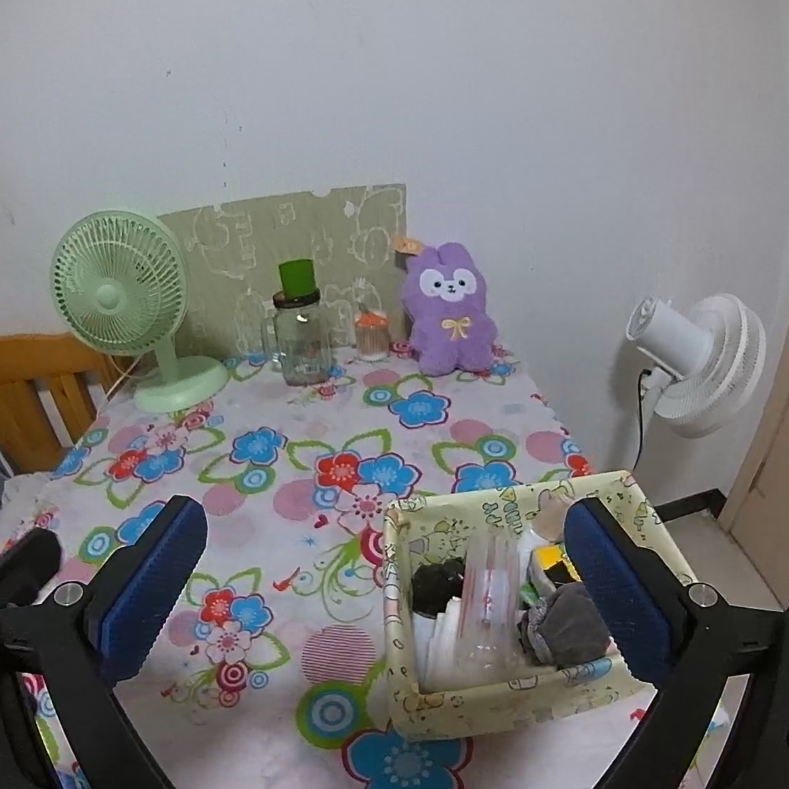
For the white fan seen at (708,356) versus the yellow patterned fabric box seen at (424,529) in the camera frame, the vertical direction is up.
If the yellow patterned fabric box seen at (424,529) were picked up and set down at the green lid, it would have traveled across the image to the left.
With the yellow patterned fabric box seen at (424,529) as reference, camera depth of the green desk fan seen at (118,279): farther.
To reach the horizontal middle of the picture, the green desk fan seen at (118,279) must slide right.
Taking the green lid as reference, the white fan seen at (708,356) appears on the right side in the photo.
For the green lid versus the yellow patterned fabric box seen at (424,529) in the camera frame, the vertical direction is up.
